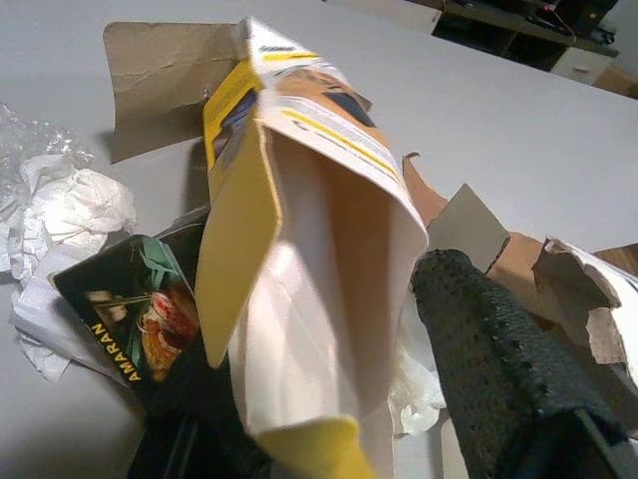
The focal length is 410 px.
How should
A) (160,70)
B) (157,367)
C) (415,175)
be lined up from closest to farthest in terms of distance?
1. (157,367)
2. (160,70)
3. (415,175)

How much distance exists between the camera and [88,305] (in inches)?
4.60

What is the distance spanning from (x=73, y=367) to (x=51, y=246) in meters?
0.043

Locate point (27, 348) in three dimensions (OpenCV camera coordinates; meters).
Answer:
(-0.097, 0.036, 0.133)

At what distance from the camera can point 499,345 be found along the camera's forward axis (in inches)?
2.51

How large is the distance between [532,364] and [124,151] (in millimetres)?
201

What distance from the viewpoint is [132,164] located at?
0.657 ft

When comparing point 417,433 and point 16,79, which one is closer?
point 417,433

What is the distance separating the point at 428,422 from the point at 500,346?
3.58 inches

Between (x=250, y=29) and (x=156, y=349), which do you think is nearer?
(x=156, y=349)

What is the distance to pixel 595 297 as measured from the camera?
17.7cm

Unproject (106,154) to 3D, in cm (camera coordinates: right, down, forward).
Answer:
(-10.7, -4.2, 20.1)

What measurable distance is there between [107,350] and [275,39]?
159mm

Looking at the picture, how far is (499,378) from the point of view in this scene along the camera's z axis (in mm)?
61

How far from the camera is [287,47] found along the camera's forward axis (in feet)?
0.653

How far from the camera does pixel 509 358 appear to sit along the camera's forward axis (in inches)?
2.42

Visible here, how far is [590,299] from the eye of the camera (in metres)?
0.178

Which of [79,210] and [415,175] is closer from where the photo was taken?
[79,210]

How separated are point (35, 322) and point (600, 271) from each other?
21.7 cm

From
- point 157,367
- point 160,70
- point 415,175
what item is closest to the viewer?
point 157,367

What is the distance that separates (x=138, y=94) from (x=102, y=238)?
0.220 feet

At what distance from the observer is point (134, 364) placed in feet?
0.389

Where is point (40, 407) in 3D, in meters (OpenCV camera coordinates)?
(-0.086, 0.052, 0.123)
